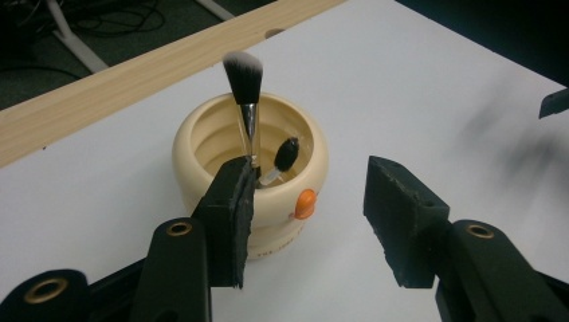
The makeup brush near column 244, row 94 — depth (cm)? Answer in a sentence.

Seen from the camera, the makeup brush near column 244, row 94 lies at a depth of 19.4 centimeters.

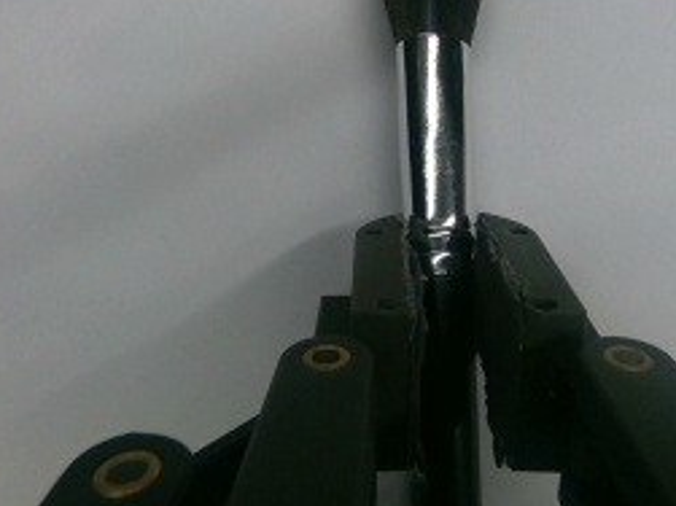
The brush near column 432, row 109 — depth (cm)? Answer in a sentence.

Seen from the camera, the brush near column 432, row 109 lies at a depth of 9.5 centimeters.

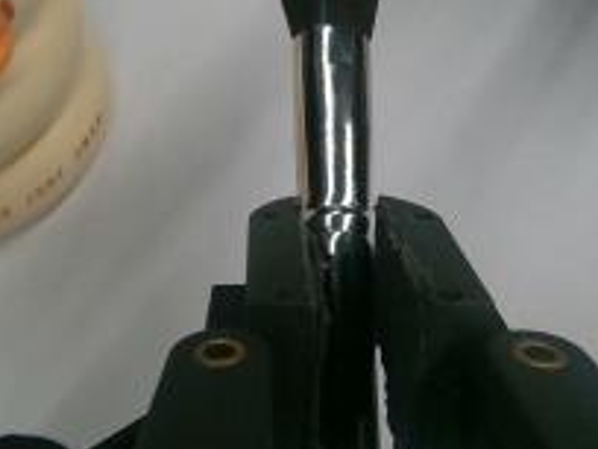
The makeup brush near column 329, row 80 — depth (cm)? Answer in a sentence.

Seen from the camera, the makeup brush near column 329, row 80 lies at a depth of 9.8 centimeters.

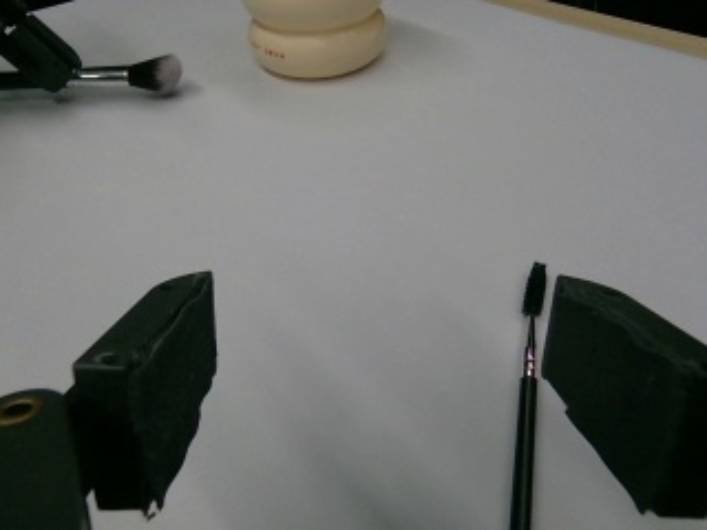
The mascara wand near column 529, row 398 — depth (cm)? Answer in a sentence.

Seen from the camera, the mascara wand near column 529, row 398 lies at a depth of 16.5 centimeters.

